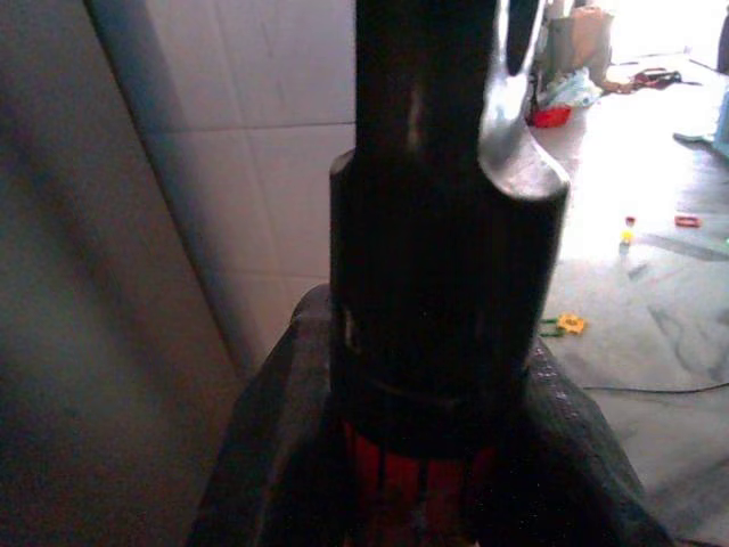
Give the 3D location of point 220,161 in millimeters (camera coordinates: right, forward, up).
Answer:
(-207, 649, 150)

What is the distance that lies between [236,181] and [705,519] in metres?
0.983

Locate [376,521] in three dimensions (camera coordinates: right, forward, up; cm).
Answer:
(0.1, 6.5, -3.6)

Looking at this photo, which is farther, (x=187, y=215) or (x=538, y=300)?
(x=187, y=215)

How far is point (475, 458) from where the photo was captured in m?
0.060

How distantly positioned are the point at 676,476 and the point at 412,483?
1071 millimetres

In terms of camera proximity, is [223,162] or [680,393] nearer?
[223,162]

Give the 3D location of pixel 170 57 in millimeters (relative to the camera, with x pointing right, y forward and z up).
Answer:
(-249, 582, 265)

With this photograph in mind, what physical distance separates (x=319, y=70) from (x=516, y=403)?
53.7cm

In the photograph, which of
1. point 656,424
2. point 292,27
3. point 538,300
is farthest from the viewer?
point 656,424

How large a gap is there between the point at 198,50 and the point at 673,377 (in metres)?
1.163

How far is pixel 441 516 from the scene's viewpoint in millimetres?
64

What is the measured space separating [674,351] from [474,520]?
1310mm

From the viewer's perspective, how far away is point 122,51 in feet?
1.951

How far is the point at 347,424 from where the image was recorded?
6.2cm

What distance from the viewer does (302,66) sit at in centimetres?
53.8

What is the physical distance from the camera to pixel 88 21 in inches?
19.84

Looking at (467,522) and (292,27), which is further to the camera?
(292,27)

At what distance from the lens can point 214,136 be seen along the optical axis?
0.628m

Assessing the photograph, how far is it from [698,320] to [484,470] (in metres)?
1.434

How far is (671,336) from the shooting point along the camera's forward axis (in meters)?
1.178

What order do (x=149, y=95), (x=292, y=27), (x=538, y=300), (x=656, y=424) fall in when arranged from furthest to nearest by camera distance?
(x=656, y=424) > (x=149, y=95) > (x=292, y=27) > (x=538, y=300)

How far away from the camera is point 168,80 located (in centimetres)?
60.2
